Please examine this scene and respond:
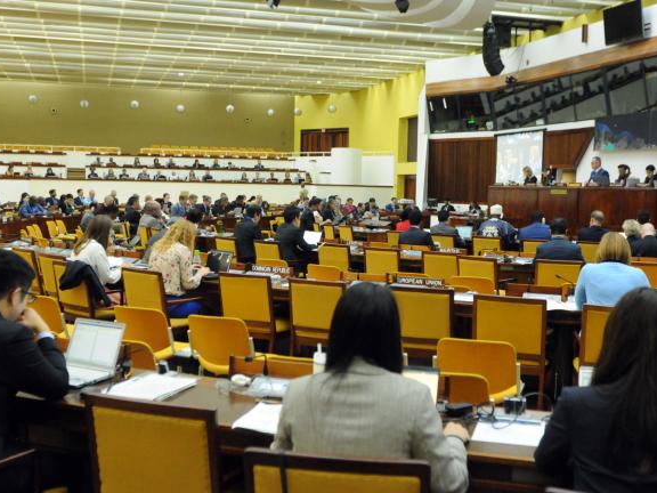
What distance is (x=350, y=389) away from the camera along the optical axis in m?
2.06

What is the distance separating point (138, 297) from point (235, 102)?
32.3 metres

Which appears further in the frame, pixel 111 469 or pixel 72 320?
pixel 72 320

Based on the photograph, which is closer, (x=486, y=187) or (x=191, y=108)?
(x=486, y=187)

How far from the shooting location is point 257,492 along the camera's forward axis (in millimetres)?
2004

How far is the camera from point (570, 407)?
2.08m

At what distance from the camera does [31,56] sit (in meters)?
26.8

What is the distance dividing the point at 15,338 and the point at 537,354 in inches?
131

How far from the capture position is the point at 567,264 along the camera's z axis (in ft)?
23.2

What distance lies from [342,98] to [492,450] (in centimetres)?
3195

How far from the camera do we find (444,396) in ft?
10.2

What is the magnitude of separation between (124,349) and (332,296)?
2.18 m

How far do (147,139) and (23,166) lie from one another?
41.3 ft

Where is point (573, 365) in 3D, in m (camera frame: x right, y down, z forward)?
(1.76, 0.86, 5.18)

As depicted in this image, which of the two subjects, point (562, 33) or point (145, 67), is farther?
point (145, 67)

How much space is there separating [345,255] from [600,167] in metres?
9.34

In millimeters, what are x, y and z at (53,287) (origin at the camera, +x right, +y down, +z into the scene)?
(-2569, 378, 6784)

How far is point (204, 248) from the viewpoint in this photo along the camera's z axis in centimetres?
1206

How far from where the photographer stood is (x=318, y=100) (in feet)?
116

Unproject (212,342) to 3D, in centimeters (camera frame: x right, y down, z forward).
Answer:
(-72, 60, 452)

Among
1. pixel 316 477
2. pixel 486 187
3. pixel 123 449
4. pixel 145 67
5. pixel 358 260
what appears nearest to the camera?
pixel 316 477

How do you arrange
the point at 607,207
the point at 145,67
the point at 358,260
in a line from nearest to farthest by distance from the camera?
the point at 358,260 → the point at 607,207 → the point at 145,67

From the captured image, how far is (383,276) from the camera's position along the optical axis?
6.77 meters
